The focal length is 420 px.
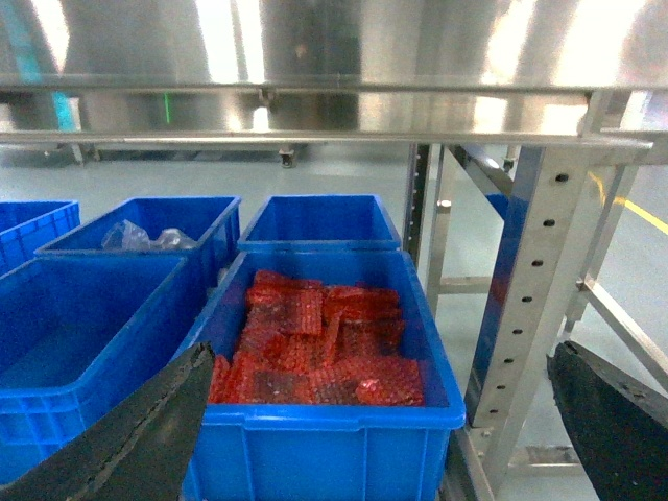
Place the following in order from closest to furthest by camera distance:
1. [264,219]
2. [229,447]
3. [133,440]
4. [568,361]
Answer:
[133,440]
[568,361]
[229,447]
[264,219]

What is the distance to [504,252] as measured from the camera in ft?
1.611

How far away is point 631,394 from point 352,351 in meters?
0.641

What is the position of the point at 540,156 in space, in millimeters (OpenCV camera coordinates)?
(185, -97, 392)

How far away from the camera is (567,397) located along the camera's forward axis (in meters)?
0.093

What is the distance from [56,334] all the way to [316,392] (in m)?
0.632

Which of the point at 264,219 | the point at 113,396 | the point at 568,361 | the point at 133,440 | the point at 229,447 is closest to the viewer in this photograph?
the point at 133,440

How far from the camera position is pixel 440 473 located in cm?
50.4

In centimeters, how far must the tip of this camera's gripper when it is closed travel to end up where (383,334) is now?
69.9

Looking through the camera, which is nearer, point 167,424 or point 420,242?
point 167,424

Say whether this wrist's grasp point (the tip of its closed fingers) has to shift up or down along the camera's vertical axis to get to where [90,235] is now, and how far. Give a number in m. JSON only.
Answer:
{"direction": "up", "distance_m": 0.083}

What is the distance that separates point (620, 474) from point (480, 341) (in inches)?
20.29

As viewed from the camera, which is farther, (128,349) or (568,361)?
(128,349)

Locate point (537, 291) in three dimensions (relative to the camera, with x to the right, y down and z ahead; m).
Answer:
(0.227, 0.038, 0.489)

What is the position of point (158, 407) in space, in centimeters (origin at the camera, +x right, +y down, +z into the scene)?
(-3.3, 2.7, 7.5)

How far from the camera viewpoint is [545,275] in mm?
479

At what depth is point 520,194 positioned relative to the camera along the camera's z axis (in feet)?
1.450

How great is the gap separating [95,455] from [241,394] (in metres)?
0.511

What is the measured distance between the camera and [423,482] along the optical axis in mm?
501

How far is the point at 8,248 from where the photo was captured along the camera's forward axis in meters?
1.031

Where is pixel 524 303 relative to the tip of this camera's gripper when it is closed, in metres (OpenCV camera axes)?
(0.208, 0.030, 0.399)

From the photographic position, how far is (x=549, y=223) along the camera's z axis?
0.453 meters

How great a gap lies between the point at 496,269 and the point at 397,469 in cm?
26.7

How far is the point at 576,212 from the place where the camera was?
0.445 meters

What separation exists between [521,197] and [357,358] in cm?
33.7

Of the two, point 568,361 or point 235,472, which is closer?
point 568,361

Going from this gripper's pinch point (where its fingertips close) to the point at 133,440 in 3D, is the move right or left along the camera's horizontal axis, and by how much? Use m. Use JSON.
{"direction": "left", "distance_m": 0.043}
